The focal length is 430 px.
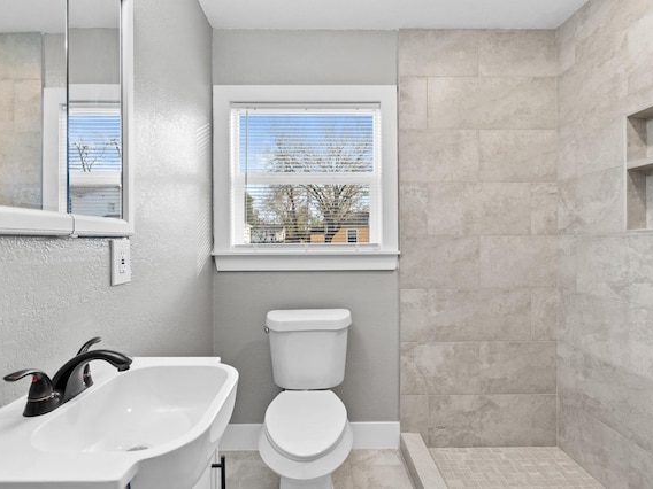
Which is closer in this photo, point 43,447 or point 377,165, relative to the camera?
point 43,447

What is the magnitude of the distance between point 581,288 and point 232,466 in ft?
6.53

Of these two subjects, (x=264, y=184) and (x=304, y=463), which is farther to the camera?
(x=264, y=184)

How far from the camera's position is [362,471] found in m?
2.16

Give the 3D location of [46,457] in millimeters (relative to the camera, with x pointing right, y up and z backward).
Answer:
(-434, -330, -664)

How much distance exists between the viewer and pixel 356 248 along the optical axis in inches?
94.2

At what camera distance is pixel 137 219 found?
1.40 metres

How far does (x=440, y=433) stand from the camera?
2.38 meters

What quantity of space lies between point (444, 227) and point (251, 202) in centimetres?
108

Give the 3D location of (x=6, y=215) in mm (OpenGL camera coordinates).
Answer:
(-560, 51, -749)

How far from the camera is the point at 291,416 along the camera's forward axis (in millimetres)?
1883

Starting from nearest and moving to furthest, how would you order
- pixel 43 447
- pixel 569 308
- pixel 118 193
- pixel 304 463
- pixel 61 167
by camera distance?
pixel 43 447 → pixel 61 167 → pixel 118 193 → pixel 304 463 → pixel 569 308

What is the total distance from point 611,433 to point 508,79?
6.01 ft

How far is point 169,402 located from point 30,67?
0.84 m

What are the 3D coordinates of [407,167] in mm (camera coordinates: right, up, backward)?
(447, 428, -2370)

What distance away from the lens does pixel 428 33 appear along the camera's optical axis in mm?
2371

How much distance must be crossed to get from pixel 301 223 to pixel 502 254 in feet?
3.70

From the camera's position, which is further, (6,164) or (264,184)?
(264,184)

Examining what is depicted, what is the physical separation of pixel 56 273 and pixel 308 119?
1.70 meters

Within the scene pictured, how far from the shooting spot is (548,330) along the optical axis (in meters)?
2.38

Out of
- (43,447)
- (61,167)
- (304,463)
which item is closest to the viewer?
(43,447)

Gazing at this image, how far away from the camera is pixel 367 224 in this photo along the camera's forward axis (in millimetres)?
2434

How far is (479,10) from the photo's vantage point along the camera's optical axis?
7.20 feet
